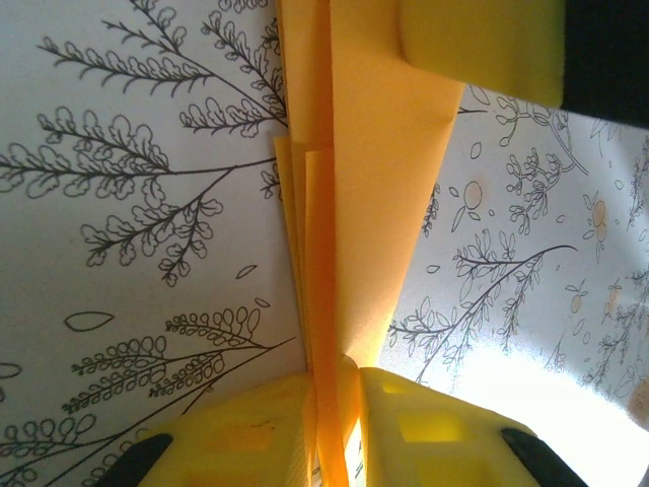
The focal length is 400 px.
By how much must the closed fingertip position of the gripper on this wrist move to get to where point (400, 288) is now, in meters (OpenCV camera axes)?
(0.018, -0.022, 0.014)

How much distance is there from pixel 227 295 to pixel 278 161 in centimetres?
3.0

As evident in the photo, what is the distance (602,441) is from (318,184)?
0.727 feet

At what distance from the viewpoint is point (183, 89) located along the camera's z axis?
0.072 meters

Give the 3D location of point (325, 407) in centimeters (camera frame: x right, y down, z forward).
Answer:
(-0.1, 4.0, 9.6)

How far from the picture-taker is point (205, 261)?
0.255ft

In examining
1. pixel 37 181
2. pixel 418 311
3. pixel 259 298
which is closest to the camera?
pixel 37 181

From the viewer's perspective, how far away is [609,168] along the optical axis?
180 millimetres

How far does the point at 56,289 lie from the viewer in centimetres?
6.4

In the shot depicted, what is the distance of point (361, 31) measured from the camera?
8.3cm

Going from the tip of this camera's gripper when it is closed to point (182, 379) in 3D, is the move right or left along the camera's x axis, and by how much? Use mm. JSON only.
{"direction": "left", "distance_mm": 30}

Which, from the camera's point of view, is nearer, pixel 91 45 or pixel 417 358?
pixel 91 45

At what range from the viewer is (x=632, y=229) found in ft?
0.667

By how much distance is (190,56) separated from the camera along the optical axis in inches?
2.85

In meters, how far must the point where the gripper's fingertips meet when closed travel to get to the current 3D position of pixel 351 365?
0.007

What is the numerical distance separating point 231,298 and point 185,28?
0.170 feet

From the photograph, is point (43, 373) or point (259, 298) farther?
point (259, 298)

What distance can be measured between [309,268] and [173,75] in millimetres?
47

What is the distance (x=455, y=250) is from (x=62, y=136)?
0.103 metres

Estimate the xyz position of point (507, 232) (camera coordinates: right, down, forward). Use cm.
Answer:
(6.2, -0.4, 13.7)

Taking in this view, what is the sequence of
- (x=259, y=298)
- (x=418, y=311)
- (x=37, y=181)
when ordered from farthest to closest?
1. (x=418, y=311)
2. (x=259, y=298)
3. (x=37, y=181)

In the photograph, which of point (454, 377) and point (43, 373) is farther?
point (454, 377)

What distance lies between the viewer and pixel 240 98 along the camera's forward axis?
79 mm

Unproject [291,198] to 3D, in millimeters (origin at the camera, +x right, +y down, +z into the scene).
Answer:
(-8, -10, 86)

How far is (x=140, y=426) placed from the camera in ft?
0.240

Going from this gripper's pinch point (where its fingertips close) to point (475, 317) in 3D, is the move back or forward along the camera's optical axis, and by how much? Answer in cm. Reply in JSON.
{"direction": "forward", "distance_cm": 3.7}

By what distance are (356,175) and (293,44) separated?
0.030 metres
